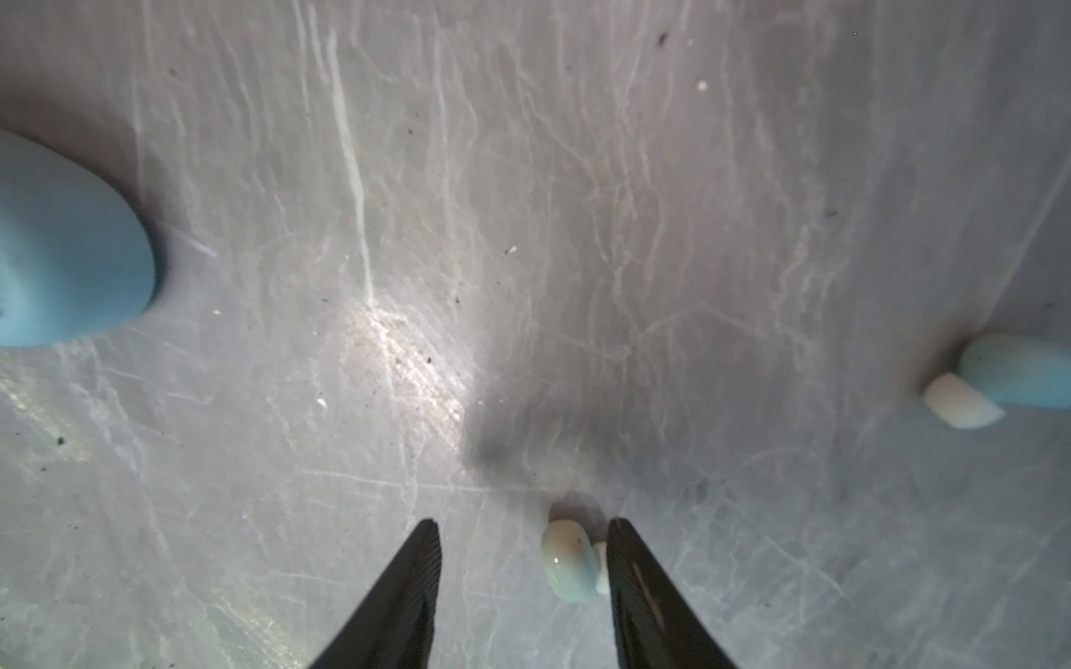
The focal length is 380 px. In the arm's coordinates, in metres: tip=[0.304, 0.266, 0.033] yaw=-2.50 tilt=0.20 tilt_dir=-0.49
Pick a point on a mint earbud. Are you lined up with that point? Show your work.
Mint earbud: at (569, 565)
Spot straight below the gripper: (524, 484)
Offset right in the image ≈ 0.014 m
Offset up in the image ≈ -0.015 m
Image right, in the arm's axes = (cos(yaw), sin(yaw)) = (cos(-2.50), sin(-2.50)) = (-0.801, -0.598)
Image up, in the arm's axes = (-sin(yaw), cos(yaw)) = (0.598, -0.801)
Move = offset right * image right + offset up * image up = 0.014 * (-0.801, -0.598) + (-0.015) * (0.598, -0.801) = (-0.020, 0.004) m
Goal = tip + move = (0.304, 0.266) + (-0.020, 0.004) = (0.284, 0.270) m
Distance to move = sqrt((-0.020)^2 + 0.004^2) = 0.02040 m
Lined up (within 0.02 m)? 0.02040 >= 0.02, so no
